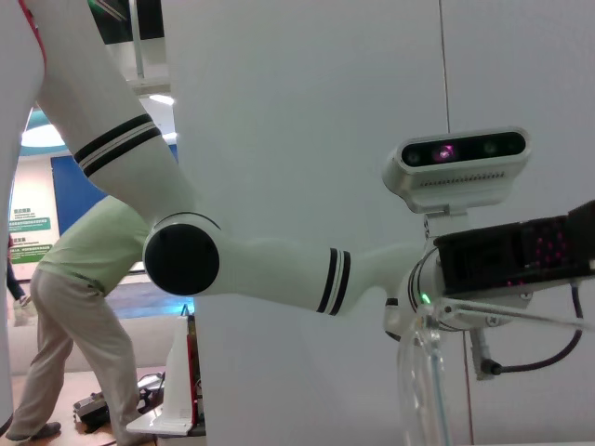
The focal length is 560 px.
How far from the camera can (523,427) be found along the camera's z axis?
0.77m

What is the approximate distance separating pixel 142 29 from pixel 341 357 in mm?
3703

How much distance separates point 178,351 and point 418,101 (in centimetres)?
177.6

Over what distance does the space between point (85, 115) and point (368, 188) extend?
0.42 metres

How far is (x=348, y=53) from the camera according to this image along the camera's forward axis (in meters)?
0.75

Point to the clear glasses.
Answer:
(423,373)

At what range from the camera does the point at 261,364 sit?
2.659ft

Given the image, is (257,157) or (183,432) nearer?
(257,157)

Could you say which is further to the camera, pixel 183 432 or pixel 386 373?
pixel 183 432

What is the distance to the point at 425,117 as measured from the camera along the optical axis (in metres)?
0.74

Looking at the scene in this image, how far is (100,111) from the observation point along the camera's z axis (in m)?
0.43

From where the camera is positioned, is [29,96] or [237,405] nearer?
[29,96]

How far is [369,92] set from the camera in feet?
2.46

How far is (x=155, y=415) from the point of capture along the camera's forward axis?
2.35 meters

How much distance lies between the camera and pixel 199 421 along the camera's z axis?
2176 millimetres

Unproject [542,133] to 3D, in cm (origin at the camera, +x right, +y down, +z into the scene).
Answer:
(30.3, -11.6, 72.0)

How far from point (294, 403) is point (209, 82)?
47.0 centimetres

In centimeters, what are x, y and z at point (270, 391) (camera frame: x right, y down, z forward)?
(-4.8, 24.1, 81.2)
